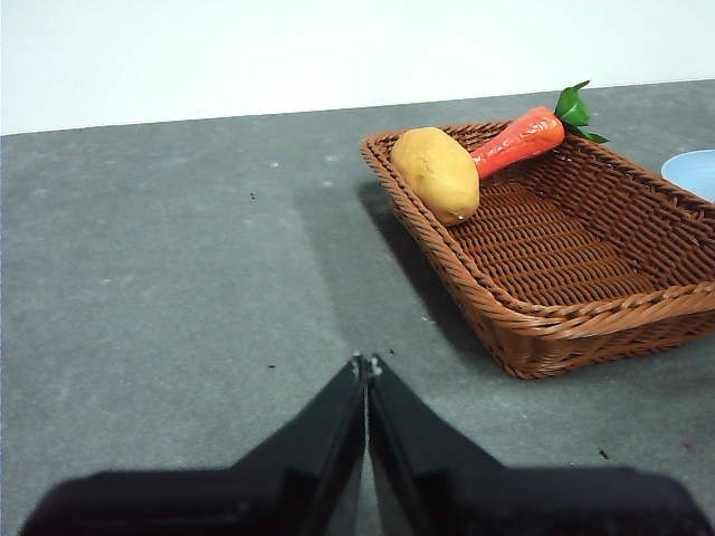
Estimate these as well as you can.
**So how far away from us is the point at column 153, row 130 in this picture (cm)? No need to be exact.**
66 cm

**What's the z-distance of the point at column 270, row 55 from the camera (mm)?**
674 mm

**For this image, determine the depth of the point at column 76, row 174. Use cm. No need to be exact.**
54 cm

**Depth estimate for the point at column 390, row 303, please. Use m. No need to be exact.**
0.35 m

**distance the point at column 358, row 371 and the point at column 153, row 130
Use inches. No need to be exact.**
25 in

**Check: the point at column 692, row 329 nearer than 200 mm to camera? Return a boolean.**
False

